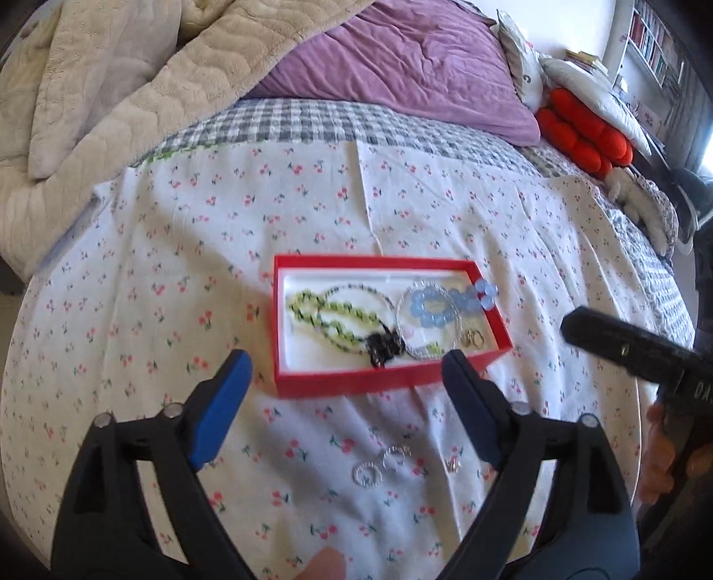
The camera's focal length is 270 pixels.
Query: Find the distance between the object @ column 384, row 347 and the camera. Use a full sentence.
Result: From the viewpoint of this photo, the object @ column 384, row 347 is 169 millimeters away.
Query: Depth reading at the red box @ column 387, row 379? Use a full sentence.
Result: The red box @ column 387, row 379 appears at a camera distance of 176 millimeters.
Query: Out of the small gold earring @ column 454, row 464 and the purple pillow @ column 401, row 67, which is closer in? Use a full sentence.
Result: Of the purple pillow @ column 401, row 67 and the small gold earring @ column 454, row 464, the one nearer the lens is the small gold earring.
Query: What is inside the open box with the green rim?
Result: The rim is red; it holds jewelry.
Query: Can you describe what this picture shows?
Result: A gripper is positioned over a bed covered with a floral cloth, where an open box of bracelets and other small jewelry sits with a few ring-like pieces lying nearby.
Query: The object @ column 384, row 347 width? Use a full sentence.
Result: The width across the object @ column 384, row 347 works out to 24 millimeters.
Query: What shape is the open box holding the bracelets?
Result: Rectangular
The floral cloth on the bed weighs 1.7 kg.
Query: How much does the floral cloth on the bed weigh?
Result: The floral cloth weighs 1.7 kg.
